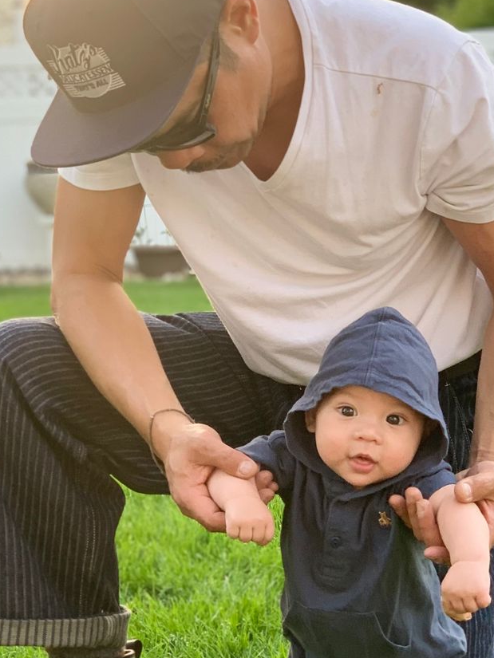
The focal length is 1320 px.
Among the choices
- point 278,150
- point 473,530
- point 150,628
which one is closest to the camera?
point 473,530

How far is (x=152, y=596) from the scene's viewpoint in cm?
281

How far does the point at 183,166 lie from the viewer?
1.76 meters

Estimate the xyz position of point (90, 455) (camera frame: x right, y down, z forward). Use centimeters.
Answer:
(-23, 19, 195)

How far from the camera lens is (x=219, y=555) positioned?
3099 millimetres

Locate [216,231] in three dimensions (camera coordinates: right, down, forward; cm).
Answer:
(-5, -15, 202)

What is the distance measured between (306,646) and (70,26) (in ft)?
2.87

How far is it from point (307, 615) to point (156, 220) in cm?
81

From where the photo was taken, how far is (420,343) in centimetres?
178

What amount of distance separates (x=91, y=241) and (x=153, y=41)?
0.49 meters

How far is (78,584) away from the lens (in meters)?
1.91

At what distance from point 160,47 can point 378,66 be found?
35cm

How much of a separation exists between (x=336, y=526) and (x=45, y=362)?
20.0 inches

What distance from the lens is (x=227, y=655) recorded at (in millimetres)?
2472

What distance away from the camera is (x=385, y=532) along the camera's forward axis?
172 cm

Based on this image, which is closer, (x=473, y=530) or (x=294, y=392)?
(x=473, y=530)

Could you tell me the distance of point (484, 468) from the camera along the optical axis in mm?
1699

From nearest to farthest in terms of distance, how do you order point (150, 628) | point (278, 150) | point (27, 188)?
point (278, 150), point (150, 628), point (27, 188)

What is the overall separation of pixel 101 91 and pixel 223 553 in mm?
1638

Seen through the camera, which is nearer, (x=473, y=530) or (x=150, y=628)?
(x=473, y=530)

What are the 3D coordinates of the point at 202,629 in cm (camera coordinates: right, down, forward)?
(-9, 59, 257)

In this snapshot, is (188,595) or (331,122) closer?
(331,122)

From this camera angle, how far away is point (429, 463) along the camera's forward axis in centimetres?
176
